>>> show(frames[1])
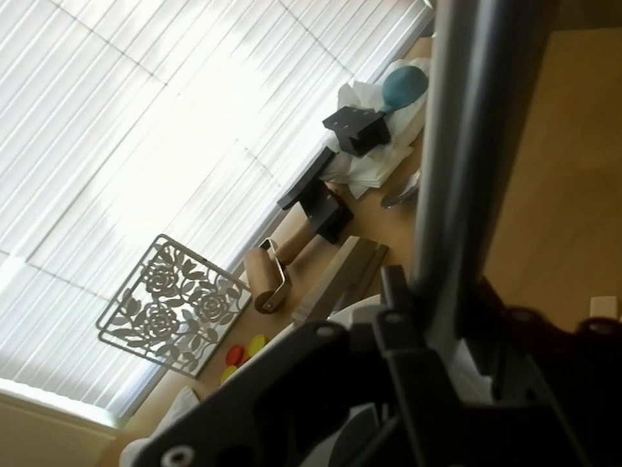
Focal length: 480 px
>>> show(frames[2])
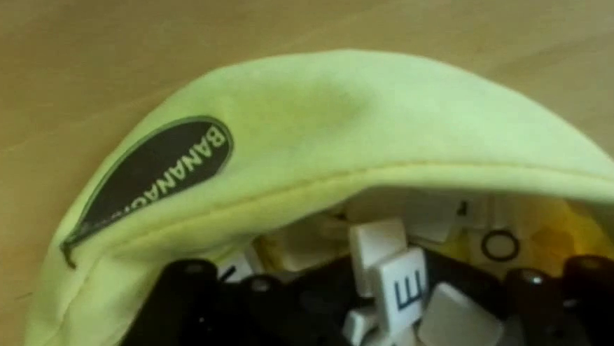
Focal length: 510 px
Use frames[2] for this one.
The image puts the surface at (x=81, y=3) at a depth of 14.4cm.
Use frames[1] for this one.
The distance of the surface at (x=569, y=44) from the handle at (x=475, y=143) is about 55.2cm.
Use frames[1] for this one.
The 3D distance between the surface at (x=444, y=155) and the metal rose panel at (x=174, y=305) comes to 66.2cm.
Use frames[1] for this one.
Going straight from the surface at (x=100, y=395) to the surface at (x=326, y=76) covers 67.0cm.
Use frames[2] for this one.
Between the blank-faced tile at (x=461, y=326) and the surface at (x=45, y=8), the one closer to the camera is the blank-faced tile at (x=461, y=326).
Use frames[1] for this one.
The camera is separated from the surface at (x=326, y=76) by 79.7cm.
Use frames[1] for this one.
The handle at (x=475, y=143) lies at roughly 9.5cm from the camera.
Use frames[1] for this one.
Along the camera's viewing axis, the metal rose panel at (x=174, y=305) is 71.2cm out.
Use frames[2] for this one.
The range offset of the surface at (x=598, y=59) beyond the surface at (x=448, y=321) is 5.6cm.
